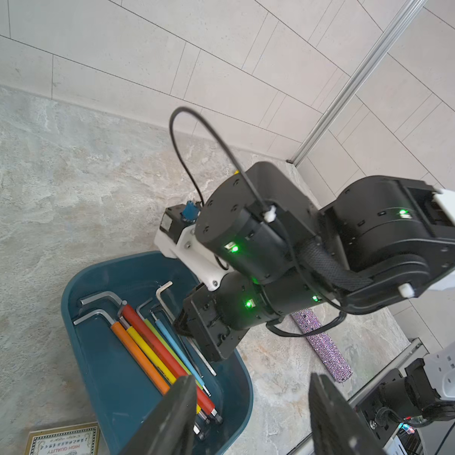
Looking at the image, how far left or right of the fingertips is the small card?
Options: 174 millimetres left | 174 millimetres right
174 millimetres left

Along the gripper's pointing direction, would the small card lie beyond a 50 millimetres advance?
Options: Yes | No
Yes

